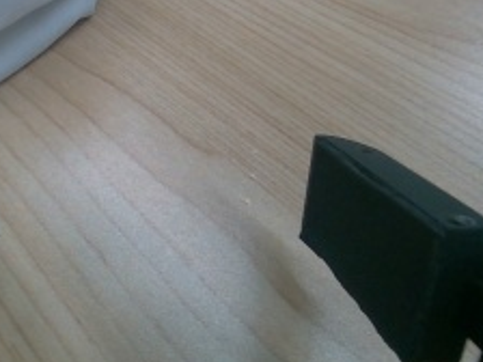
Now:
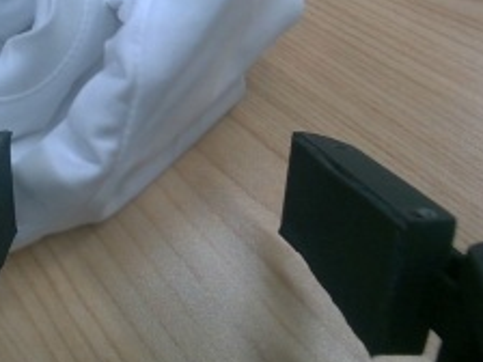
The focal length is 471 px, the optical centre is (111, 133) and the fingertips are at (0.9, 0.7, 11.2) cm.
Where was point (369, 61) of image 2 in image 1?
[276, 50]
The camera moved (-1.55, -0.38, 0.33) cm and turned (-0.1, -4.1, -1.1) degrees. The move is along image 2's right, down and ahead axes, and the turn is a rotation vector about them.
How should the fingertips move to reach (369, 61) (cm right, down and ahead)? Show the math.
Match in image 1: (276, 50)
Lens distortion: small
With the camera's turn undone = (276, 50) rotated by (0.1, 4.1, 1.1) degrees = (317, 50)
Disparity in x = 317 − 369 = -52 px
Pixels from centre = 317 − 111 = 206 px
Depth = (focal length × move right − pixels from centre × move ahead) / disparity = (471 × (-1.55) − 206 × 0.33) / (-52) = (-730.05 − 67.98) / (-52) = -798.03 / (-52) = 15.3 cm
Right of the camera = (x − centre x) × depth / focal length = (369 − 111) × 15.3 / 471 = 8.4 cm
Down from the camera = (y − centre y) × depth / focal length = (61 − 133) × 15.3 / 471 = -2.3 cm
Offset = (right, down, depth) − fingertips = (8.4, -2.3, 15.3) − (0.9, 0.7, 11.2) = (7.5, -3.0, 4.1) cm
Would the fingertips close on that exact spot? no
